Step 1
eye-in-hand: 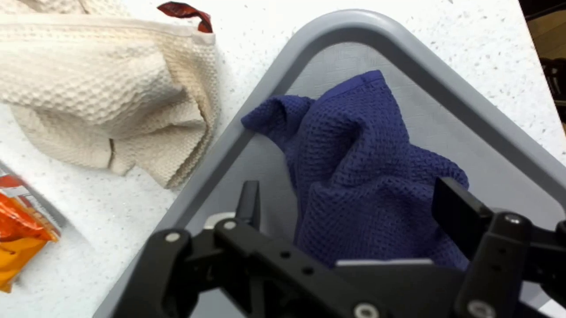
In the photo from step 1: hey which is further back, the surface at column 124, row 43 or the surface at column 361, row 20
the surface at column 361, row 20
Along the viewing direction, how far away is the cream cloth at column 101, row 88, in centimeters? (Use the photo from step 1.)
17.7 centimetres
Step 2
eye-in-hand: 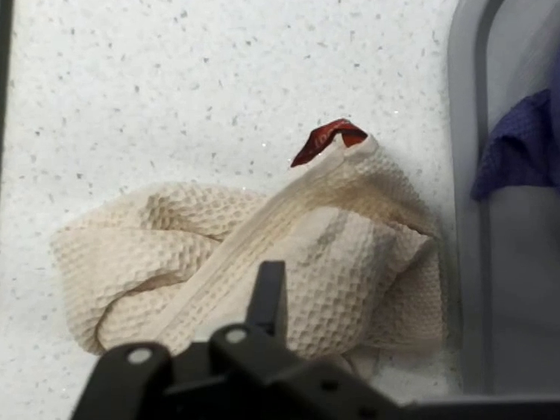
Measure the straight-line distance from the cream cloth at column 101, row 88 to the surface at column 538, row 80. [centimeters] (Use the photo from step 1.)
29.6 centimetres
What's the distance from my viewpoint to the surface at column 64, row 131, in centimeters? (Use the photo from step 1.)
24.5 centimetres
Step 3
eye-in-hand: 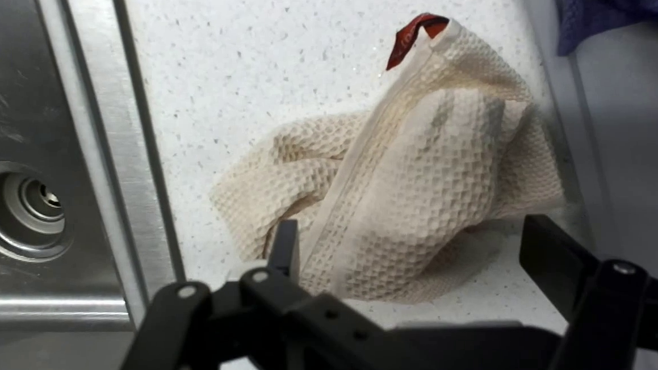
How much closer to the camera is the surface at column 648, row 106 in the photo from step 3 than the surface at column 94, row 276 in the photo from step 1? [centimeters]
8.4 centimetres
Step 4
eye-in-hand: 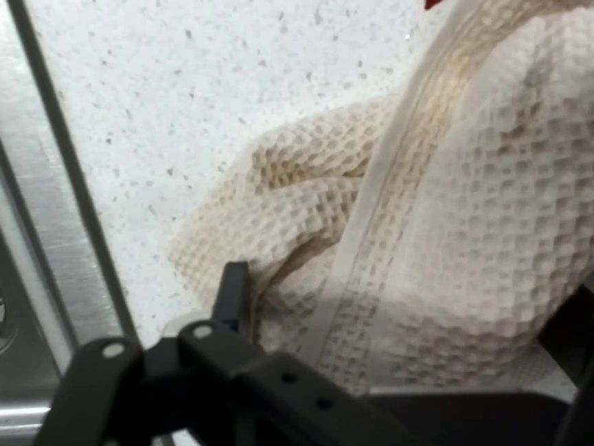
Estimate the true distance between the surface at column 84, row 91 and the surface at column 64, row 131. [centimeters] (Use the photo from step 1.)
9.1 centimetres
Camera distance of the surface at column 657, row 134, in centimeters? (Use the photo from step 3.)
23.4 centimetres
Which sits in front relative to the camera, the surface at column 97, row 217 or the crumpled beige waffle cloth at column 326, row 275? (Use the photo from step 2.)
the crumpled beige waffle cloth at column 326, row 275
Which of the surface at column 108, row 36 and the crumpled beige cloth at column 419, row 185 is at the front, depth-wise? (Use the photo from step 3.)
the crumpled beige cloth at column 419, row 185
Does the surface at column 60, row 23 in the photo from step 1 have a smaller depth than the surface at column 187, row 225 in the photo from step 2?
yes
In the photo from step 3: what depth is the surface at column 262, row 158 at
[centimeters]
23.0 centimetres
